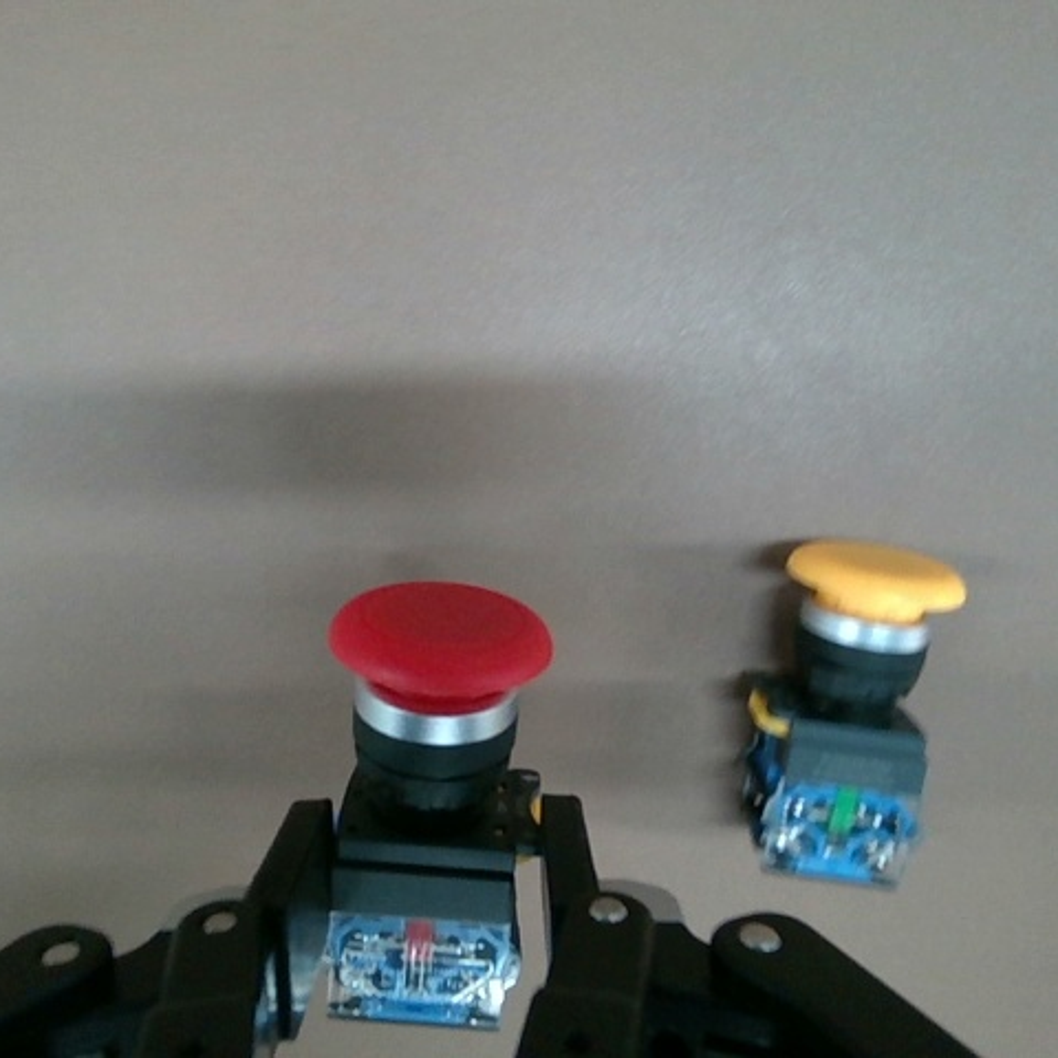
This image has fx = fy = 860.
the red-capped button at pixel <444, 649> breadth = 1.4in.
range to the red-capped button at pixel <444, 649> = 5.3in.
